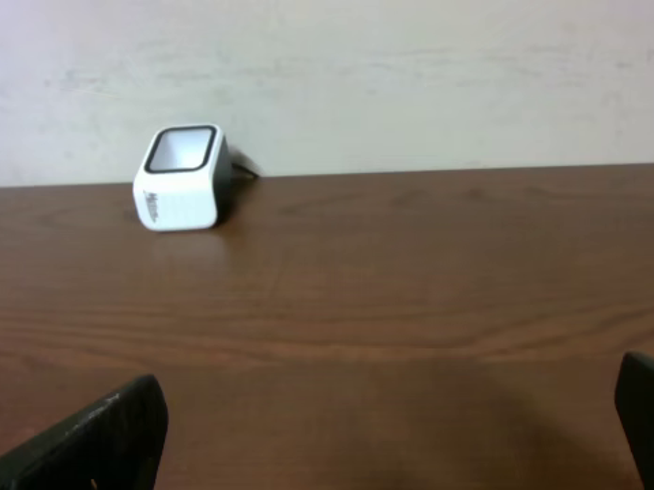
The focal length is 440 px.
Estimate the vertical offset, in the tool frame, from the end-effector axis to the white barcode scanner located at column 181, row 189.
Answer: 7.2 cm down
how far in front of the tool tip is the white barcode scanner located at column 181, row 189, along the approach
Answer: Approximately 37.8 cm
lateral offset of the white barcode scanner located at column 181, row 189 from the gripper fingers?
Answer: 21.3 cm to the left
